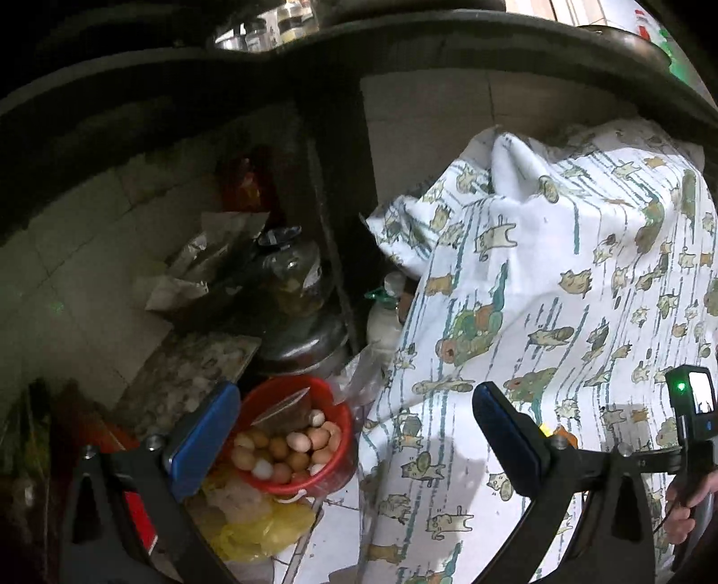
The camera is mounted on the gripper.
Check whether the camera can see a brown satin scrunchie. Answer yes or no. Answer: no
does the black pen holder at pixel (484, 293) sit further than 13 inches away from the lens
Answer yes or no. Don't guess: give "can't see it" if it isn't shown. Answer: can't see it
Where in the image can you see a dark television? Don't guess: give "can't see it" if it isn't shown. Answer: can't see it
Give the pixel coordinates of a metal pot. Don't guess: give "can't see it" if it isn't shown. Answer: (305, 351)
